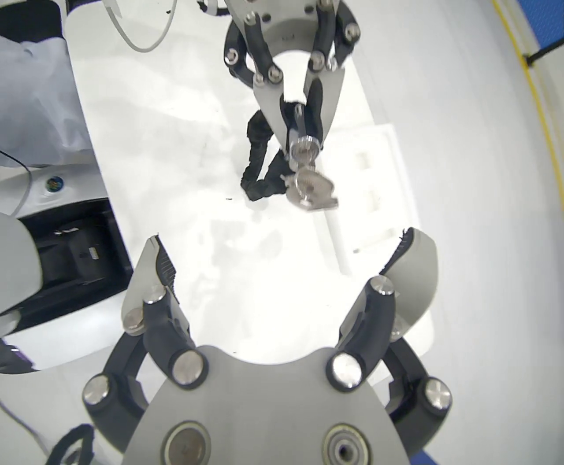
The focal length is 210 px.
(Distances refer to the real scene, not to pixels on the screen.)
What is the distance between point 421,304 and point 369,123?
1.754 ft

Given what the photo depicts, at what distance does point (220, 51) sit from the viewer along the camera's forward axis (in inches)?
17.25

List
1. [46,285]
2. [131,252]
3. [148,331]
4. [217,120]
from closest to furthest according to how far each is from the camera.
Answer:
[148,331]
[131,252]
[217,120]
[46,285]

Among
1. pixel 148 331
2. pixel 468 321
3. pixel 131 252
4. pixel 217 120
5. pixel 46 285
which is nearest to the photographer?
pixel 148 331

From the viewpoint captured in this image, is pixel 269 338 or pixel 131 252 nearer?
pixel 131 252

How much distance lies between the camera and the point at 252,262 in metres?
0.439

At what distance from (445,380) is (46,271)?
2.124 m

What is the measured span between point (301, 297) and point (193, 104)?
46.5cm

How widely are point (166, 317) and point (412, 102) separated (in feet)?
5.748

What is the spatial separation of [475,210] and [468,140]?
505mm

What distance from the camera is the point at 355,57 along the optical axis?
4.061 ft

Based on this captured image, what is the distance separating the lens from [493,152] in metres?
1.467

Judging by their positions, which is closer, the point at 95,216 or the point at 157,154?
the point at 157,154

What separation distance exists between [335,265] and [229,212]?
26.6 cm

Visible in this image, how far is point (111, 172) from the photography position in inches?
15.14

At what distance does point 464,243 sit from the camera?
1.337m

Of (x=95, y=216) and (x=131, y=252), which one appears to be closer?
(x=131, y=252)

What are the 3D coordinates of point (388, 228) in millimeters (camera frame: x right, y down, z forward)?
(264, 17, 479)

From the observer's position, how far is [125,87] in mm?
394

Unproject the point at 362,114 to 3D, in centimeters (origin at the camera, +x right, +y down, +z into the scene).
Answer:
(21.5, -26.0, 50.2)

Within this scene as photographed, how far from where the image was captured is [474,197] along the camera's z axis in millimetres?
1387

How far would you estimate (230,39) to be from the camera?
0.134 metres

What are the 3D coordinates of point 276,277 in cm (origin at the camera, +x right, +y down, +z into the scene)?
(0.4, 12.0, 44.9)
